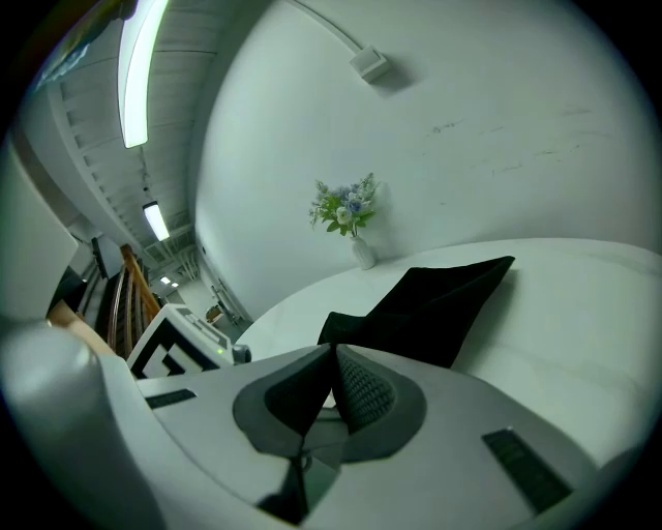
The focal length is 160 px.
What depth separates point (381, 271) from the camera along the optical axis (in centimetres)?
49.5

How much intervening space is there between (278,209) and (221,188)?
2.725 feet

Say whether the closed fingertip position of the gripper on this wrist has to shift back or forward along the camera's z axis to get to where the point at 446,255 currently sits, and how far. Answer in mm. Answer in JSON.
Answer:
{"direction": "forward", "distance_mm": 273}

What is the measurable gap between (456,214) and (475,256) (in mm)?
132

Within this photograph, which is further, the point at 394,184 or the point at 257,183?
the point at 257,183

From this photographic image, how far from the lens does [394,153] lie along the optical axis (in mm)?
382

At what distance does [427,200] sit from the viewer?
1.288 ft

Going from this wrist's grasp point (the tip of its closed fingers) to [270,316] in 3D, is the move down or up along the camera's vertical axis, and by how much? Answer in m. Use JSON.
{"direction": "down", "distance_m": 0.155}

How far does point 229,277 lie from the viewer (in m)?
2.23

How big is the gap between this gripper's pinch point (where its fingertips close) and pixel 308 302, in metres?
0.46

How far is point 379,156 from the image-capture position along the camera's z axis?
0.41 meters

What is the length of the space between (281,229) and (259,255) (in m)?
0.46

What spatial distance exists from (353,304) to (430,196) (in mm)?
376

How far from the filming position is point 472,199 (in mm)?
317

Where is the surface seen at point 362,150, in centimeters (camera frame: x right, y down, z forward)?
(9.4, -36.7, 42.6)

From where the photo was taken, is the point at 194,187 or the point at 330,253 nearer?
the point at 330,253

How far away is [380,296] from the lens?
0.37 m

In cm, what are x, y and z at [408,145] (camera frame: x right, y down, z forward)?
(21.1, -33.9, 35.0)

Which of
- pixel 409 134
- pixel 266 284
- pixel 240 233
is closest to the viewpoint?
pixel 409 134

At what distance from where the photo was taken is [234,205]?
107.7 cm

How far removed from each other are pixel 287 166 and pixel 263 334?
0.70m

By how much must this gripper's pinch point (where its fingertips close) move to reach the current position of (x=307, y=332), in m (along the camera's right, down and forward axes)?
(-0.057, 0.117, 0.274)

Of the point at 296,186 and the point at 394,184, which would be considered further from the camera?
the point at 296,186

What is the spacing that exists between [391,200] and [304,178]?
1.221 feet

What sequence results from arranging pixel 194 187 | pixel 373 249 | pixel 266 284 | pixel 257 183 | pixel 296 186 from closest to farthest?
pixel 373 249 → pixel 296 186 → pixel 257 183 → pixel 266 284 → pixel 194 187

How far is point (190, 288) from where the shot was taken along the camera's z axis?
3.75 metres

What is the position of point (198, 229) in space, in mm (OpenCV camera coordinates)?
(-2539, -700, 2381)
